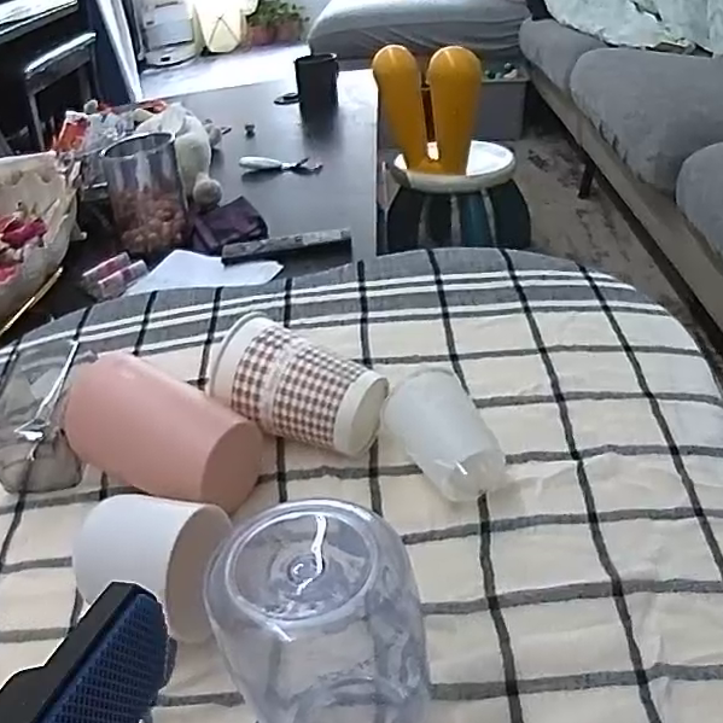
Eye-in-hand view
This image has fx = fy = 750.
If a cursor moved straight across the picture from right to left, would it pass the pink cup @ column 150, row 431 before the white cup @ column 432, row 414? no
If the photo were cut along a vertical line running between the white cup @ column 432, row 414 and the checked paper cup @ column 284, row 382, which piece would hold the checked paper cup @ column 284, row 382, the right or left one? left
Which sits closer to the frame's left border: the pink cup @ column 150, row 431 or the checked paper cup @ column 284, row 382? the pink cup
